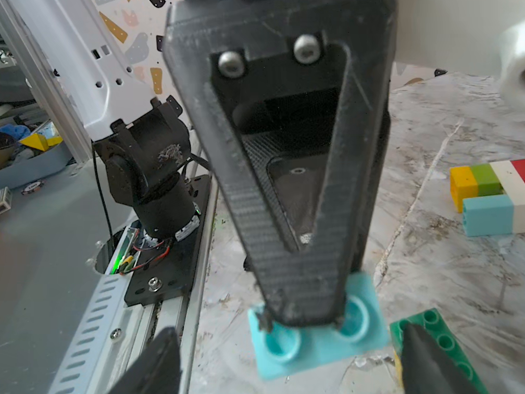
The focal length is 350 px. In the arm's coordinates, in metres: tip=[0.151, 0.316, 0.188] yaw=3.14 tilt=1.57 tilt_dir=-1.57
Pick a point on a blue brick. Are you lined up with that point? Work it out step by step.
Blue brick: at (489, 212)
Going straight down, the gripper lands at: (294, 344)
Error right in the picture ≈ 0.149 m
Error up in the picture ≈ 0.192 m
Picture right, in the arm's axes = (cos(yaw), sin(yaw)) = (cos(3.14), sin(3.14)) = (-1.000, 0.002)
Picture up, in the arm's axes = (-sin(yaw), cos(yaw)) = (-0.002, -1.000)
Move = error right × picture right + error up × picture up = 0.149 × (-1.000, 0.002) + 0.192 × (-0.002, -1.000) = (-0.149, -0.192) m
Target = tip + move = (0.151, 0.316) + (-0.149, -0.192) = (0.002, 0.124) m
Distance to move = √((-0.149)² + (-0.192)²) = 0.243 m
Lined up (within 0.02 m)? 0.243 ≥ 0.02, so no
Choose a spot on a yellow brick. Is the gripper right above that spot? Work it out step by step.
Yellow brick: at (461, 175)
Going straight down, the gripper lands at: (294, 344)
Error right in the picture ≈ 0.145 m
Error up in the picture ≈ 0.241 m
Picture right, in the arm's axes = (cos(yaw), sin(yaw)) = (cos(3.14), sin(3.14)) = (-1.000, 0.002)
Picture up, in the arm's axes = (-sin(yaw), cos(yaw)) = (-0.002, -1.000)
Move = error right × picture right + error up × picture up = 0.145 × (-1.000, 0.002) + 0.241 × (-0.002, -1.000) = (-0.145, -0.241) m
Target = tip + move = (0.151, 0.316) + (-0.145, -0.241) = (0.006, 0.075) m
Distance to move = √((-0.145)² + (-0.241)²) = 0.281 m
Lined up (within 0.02 m)? 0.281 ≥ 0.02, so no
